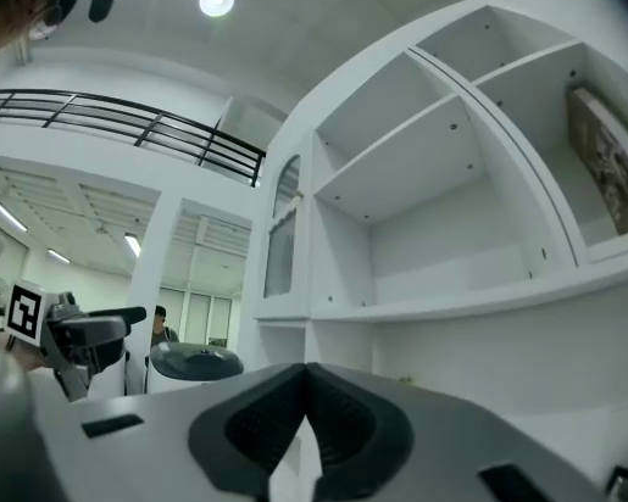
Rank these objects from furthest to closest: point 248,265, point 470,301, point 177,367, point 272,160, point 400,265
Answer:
1. point 272,160
2. point 248,265
3. point 177,367
4. point 400,265
5. point 470,301

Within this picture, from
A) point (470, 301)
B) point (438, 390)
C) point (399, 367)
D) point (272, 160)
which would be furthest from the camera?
point (272, 160)

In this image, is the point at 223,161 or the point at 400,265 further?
the point at 223,161

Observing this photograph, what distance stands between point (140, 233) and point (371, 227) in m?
3.729

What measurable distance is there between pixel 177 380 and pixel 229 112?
4.332 meters

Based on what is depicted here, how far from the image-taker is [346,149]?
695 millimetres

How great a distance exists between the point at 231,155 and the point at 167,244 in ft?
5.374

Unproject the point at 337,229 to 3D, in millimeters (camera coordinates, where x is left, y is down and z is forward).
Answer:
(-64, -59, 510)

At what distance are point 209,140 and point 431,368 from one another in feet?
10.055

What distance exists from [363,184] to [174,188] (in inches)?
75.00

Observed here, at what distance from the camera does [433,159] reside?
1.179 feet

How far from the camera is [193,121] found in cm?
202.3

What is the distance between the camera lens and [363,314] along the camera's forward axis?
0.265 metres

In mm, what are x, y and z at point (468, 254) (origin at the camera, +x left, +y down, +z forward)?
(-355, -2, 358)

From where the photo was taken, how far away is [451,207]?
1.374 feet

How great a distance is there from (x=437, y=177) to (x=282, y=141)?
80.44 inches

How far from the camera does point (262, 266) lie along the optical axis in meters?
0.624

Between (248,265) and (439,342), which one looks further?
(248,265)

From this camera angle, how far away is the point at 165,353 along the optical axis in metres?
0.661

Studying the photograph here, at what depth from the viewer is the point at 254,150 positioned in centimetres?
259.2

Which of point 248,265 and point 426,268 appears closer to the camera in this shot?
point 426,268

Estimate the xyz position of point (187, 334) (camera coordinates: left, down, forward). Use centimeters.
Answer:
(385.4, 246.7, 452.2)

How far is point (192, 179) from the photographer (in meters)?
1.671
